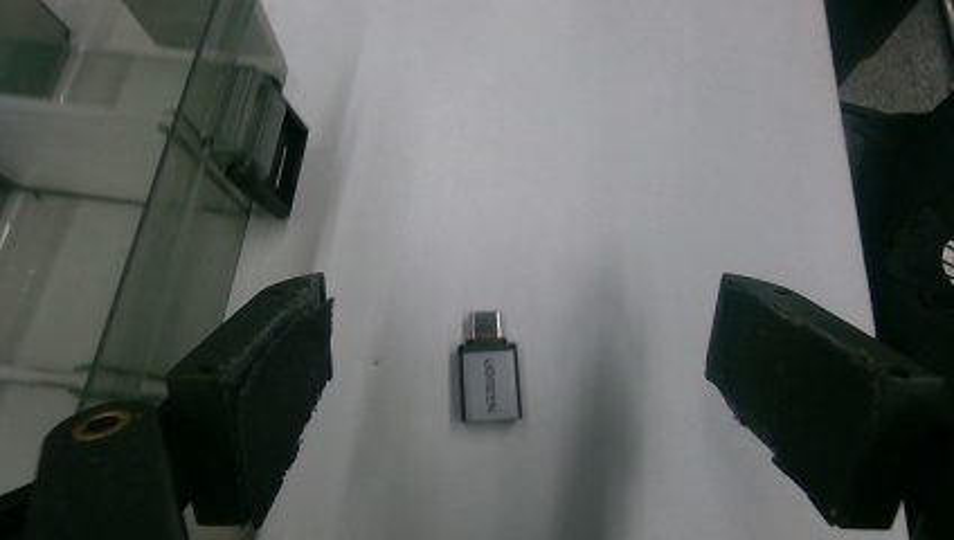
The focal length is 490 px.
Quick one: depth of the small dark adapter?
Approx. 119 mm

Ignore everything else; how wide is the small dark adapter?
Approx. 14 mm

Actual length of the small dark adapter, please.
Approx. 27 mm

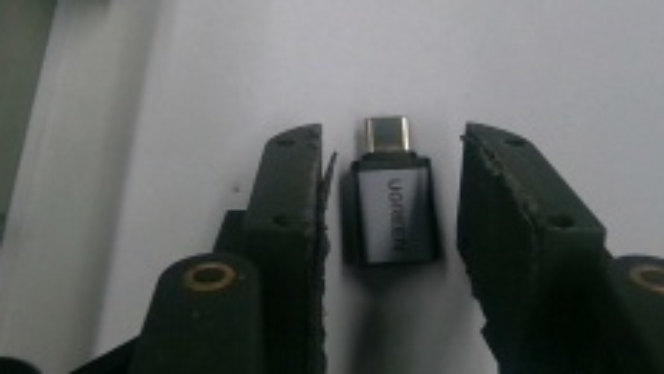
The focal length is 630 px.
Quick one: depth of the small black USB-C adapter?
Approx. 108 mm

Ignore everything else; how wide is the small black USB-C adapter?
Approx. 13 mm

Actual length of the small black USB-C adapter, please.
Approx. 27 mm

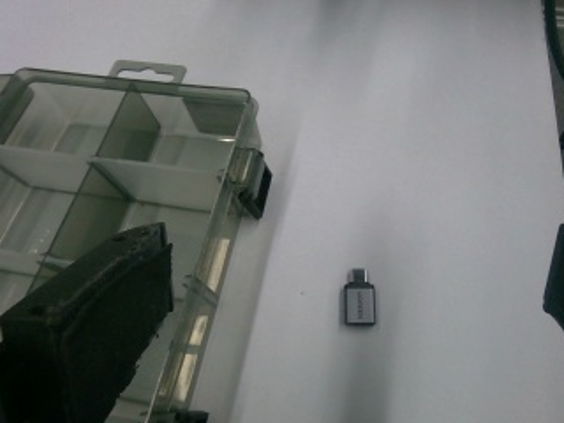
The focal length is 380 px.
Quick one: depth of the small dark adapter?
Approx. 181 mm

